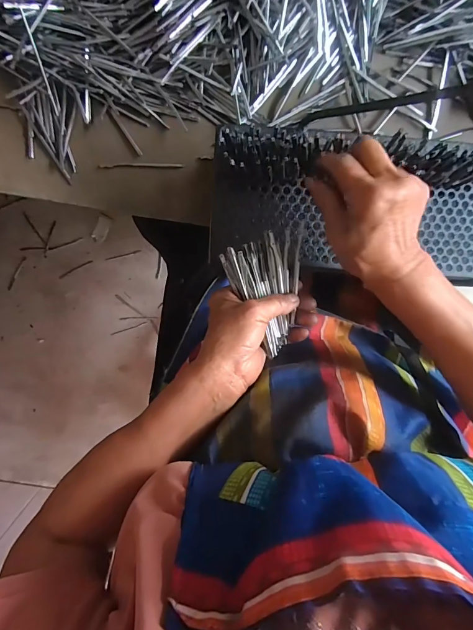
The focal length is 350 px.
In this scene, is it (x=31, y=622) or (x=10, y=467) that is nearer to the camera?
(x=31, y=622)

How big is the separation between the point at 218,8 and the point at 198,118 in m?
0.118

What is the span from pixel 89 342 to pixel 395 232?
894 mm

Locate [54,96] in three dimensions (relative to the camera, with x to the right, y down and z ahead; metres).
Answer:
(-0.222, -0.266, 0.422)

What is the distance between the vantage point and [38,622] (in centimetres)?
20.4

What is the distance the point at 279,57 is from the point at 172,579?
1.706 ft

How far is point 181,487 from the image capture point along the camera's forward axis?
0.240 m

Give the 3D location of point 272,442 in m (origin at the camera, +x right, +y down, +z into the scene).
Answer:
(0.029, 0.103, 0.279)

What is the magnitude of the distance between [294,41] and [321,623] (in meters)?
0.552

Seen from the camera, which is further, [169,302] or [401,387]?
[169,302]

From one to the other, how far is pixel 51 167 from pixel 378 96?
16.74 inches

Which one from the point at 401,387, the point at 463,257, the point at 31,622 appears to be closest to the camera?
the point at 31,622

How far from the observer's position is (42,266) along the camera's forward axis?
0.945 metres

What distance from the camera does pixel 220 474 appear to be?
0.803 feet

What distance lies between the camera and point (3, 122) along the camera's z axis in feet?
1.420

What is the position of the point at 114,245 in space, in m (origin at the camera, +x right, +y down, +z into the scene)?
(-0.337, -0.191, 0.959)

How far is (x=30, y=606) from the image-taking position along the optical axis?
215 mm

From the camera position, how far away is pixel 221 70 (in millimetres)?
434

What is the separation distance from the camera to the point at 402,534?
0.156m

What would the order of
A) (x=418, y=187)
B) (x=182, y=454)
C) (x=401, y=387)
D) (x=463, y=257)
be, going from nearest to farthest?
(x=418, y=187)
(x=182, y=454)
(x=401, y=387)
(x=463, y=257)

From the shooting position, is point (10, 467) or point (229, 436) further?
point (10, 467)

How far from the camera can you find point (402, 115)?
1.481ft

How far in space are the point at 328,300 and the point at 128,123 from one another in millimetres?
366
